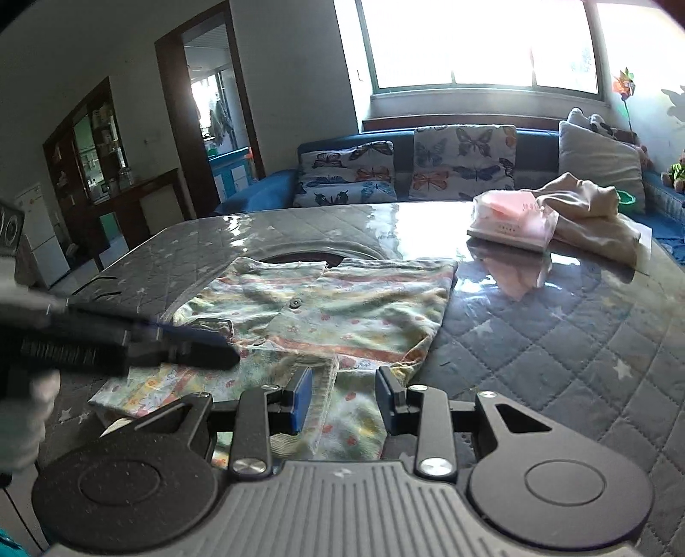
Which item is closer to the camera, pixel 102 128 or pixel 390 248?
pixel 390 248

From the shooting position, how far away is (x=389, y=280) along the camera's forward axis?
1.220 feet

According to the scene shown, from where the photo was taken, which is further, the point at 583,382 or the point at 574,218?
the point at 574,218

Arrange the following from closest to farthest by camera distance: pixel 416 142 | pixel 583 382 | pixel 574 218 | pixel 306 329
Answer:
pixel 583 382
pixel 306 329
pixel 574 218
pixel 416 142

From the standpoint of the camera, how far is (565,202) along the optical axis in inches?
15.66

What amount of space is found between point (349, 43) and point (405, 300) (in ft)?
7.455

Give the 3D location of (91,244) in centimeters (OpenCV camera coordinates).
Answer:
(-332.0, -69.2, 324.3)

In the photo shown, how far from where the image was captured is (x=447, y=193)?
164.5 centimetres

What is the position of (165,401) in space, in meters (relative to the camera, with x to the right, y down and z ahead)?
(-0.152, 0.090, 0.234)

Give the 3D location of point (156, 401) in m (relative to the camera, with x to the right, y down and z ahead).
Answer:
(-0.162, 0.092, 0.234)

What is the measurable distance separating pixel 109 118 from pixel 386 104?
9.838ft

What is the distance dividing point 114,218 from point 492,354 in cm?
496.6

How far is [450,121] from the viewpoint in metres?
1.920

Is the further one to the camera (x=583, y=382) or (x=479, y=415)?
(x=583, y=382)

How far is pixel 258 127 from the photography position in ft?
6.838

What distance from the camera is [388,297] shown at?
1.118 feet

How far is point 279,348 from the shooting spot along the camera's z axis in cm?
30.6

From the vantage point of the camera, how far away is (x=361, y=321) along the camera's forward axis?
31.8cm

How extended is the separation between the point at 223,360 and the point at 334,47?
222.9 cm

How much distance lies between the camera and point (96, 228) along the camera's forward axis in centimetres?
344.5

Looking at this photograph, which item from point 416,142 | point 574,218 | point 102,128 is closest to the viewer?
point 574,218

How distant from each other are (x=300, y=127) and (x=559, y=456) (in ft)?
7.636

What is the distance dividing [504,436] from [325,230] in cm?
53.0
